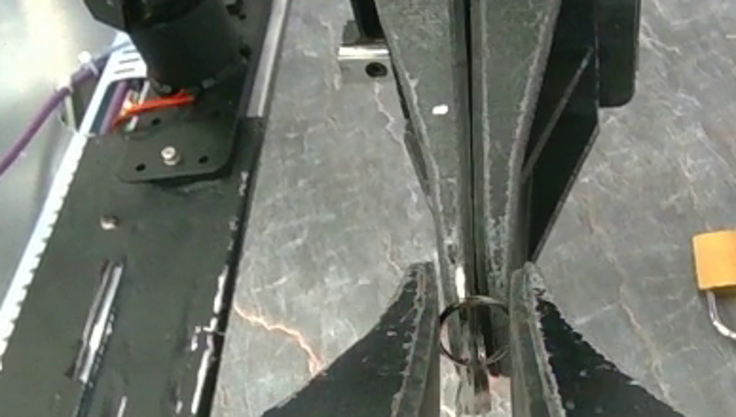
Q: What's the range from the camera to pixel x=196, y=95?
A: Roughly 21.5 inches.
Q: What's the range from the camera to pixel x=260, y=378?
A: Roughly 16.2 inches.
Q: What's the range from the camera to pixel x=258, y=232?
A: Roughly 18.6 inches.
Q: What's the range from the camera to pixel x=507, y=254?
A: Roughly 6.2 inches.
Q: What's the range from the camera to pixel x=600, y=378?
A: Roughly 3.6 inches.
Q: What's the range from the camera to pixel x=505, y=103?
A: Roughly 6.1 inches.
